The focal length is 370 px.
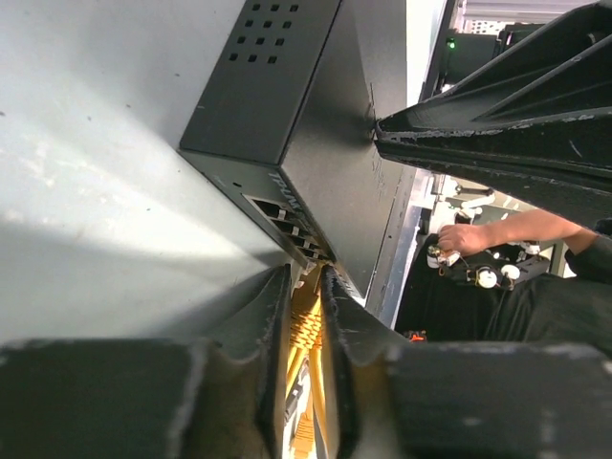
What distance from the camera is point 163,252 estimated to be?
3.35 inches

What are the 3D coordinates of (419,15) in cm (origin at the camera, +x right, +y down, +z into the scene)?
(9.5, -18.7, 31.9)

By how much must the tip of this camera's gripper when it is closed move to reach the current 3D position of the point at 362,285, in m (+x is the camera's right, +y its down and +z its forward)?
(0.029, 0.009, 0.043)

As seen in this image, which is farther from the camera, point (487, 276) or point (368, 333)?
point (487, 276)

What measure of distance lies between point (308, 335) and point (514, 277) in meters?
0.989

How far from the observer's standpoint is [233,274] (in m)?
0.118

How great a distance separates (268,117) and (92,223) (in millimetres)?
39

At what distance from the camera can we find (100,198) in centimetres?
6.6

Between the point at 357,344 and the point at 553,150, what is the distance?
77mm

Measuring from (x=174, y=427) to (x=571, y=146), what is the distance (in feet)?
0.365

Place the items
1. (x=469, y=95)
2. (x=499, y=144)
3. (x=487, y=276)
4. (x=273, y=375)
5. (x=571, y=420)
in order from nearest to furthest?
(x=571, y=420) < (x=273, y=375) < (x=499, y=144) < (x=469, y=95) < (x=487, y=276)

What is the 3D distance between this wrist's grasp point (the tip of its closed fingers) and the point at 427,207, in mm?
872

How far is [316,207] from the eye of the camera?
98 millimetres

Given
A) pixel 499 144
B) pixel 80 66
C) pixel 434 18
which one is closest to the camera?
pixel 80 66

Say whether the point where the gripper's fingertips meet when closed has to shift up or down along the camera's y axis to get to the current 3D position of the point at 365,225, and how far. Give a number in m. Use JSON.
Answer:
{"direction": "up", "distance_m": 0.021}

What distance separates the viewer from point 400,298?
36.06 inches

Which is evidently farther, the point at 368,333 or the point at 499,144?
the point at 499,144

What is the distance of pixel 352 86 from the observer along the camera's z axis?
0.341 ft

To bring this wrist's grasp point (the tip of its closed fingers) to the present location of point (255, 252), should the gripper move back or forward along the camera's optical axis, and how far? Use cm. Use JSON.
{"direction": "back", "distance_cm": 2.0}

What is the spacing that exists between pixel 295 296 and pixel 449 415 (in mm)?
116

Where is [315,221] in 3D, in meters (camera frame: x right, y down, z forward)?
(0.002, -0.003, 0.101)

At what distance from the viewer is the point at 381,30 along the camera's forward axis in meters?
0.118

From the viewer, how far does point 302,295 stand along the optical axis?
144 mm

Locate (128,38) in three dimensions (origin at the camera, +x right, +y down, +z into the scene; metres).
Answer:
(-0.031, -0.033, 0.064)

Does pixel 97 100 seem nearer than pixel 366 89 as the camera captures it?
Yes

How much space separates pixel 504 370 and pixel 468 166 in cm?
10.1

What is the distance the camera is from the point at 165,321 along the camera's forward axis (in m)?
0.092
